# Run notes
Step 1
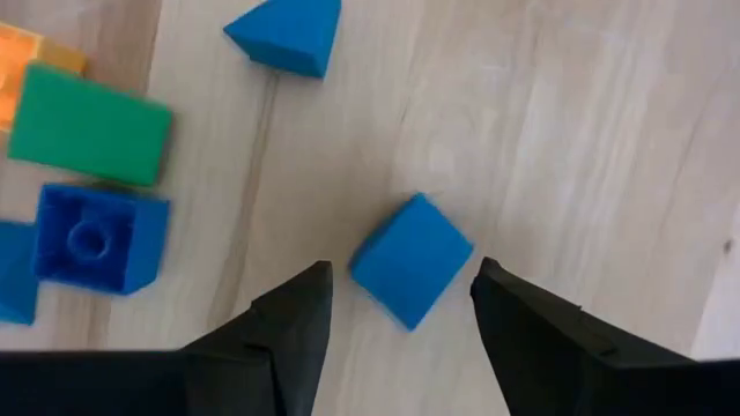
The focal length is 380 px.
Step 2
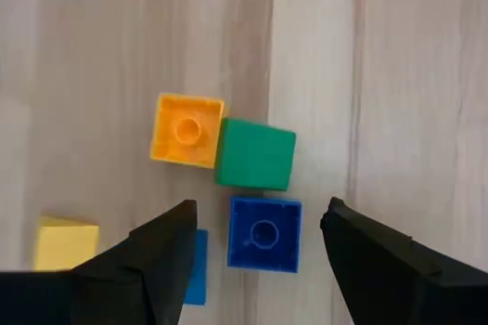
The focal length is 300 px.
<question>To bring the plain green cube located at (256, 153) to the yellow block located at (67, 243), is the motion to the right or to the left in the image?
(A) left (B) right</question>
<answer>(A)</answer>
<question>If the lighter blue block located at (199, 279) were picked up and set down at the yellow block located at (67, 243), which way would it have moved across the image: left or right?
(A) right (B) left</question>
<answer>(B)</answer>
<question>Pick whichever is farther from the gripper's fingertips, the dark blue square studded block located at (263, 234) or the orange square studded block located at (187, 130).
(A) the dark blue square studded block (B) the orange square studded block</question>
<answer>(B)</answer>
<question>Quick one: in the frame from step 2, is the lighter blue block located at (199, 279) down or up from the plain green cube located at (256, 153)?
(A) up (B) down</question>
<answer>(B)</answer>
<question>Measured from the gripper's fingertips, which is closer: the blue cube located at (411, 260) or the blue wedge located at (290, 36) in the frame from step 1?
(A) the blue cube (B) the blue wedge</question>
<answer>(A)</answer>
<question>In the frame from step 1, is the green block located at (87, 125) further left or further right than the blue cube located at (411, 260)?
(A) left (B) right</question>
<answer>(A)</answer>
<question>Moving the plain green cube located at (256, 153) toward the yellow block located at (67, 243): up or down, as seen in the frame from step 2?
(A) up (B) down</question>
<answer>(B)</answer>
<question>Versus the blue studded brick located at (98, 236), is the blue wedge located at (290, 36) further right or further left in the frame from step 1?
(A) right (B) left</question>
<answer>(A)</answer>
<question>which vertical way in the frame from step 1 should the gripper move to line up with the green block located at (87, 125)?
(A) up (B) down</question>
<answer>(A)</answer>
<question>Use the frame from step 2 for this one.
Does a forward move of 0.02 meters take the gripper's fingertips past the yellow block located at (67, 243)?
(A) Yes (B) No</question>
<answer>(B)</answer>
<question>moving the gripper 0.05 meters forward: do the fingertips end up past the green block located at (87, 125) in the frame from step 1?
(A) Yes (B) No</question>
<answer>(A)</answer>
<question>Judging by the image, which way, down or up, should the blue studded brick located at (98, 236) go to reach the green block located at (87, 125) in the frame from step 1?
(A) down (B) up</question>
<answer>(B)</answer>
